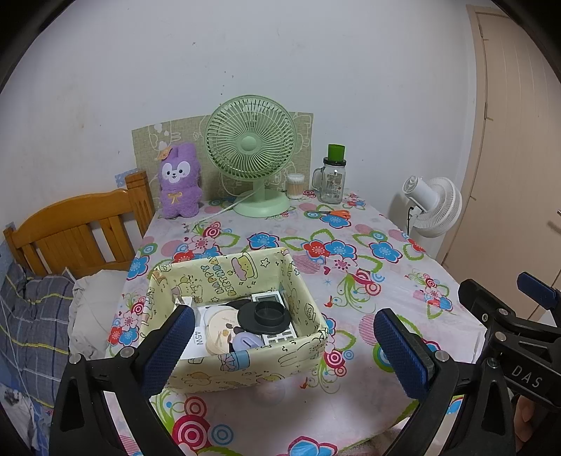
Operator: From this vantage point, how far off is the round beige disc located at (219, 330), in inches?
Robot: 10.0 in
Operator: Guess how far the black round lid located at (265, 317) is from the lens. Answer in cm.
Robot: 26.8 cm
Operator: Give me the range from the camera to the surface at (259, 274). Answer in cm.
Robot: 31.4 cm
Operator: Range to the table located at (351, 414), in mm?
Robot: 192 mm
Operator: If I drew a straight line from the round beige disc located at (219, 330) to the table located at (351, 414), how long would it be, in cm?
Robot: 20.0 cm
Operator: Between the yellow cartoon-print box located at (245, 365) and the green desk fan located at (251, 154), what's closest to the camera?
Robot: the yellow cartoon-print box
